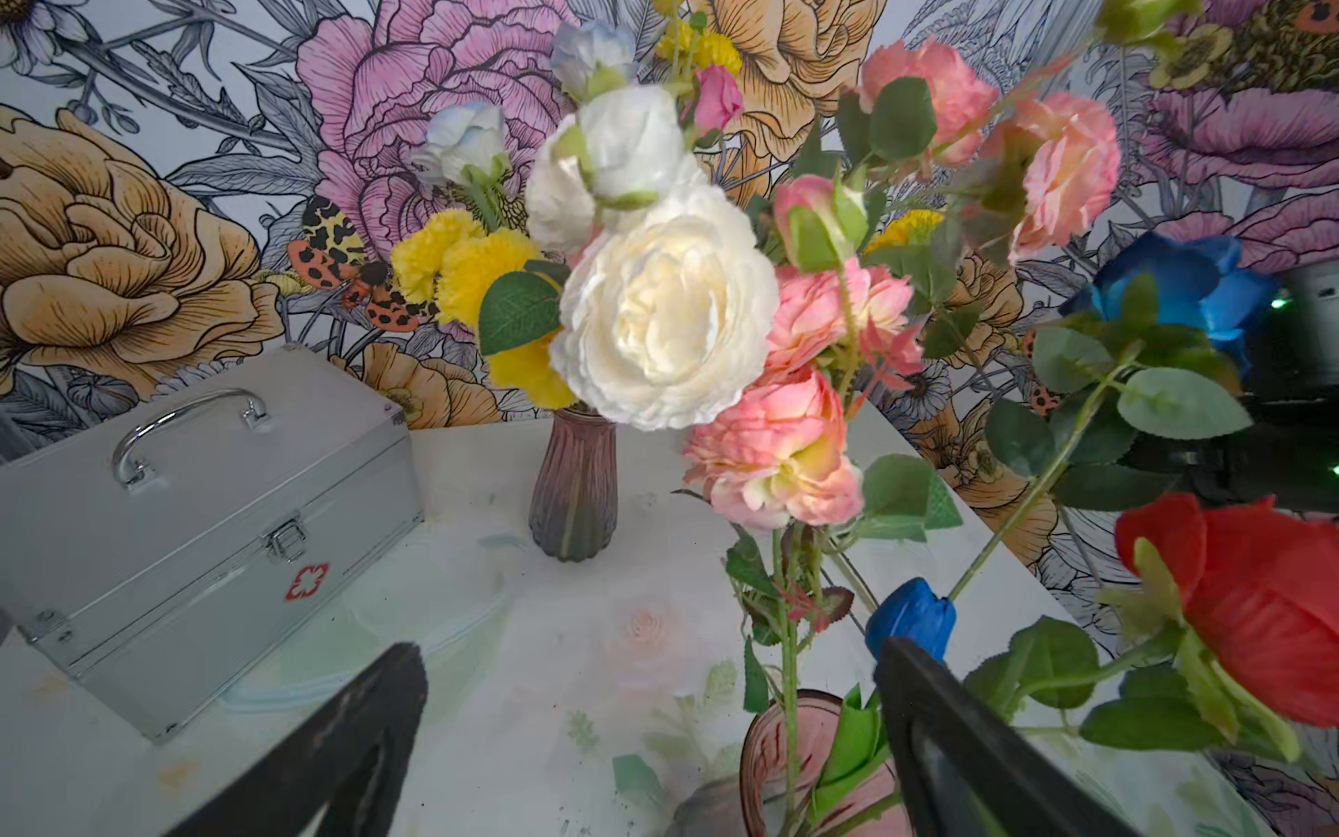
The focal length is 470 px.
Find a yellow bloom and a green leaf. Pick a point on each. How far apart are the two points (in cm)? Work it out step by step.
Yellow bloom: at (476, 259), depth ≈ 28.4 cm
Green leaf: at (1174, 405), depth ≈ 21.4 cm
Offset in the image plane ≈ 35.5 cm
Depth offset = 28.4 − 21.4 = 7.0 cm
Total distance = √(offset in the image plane² + depth offset²) = √(35.5² + 7.0²) = 36.2 cm
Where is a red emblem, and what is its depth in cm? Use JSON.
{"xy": [309, 579], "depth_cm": 42.1}
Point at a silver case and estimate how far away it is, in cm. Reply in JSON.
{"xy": [146, 577], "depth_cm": 30.1}
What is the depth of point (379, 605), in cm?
46.5
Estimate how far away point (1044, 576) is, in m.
0.717
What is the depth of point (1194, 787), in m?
0.487
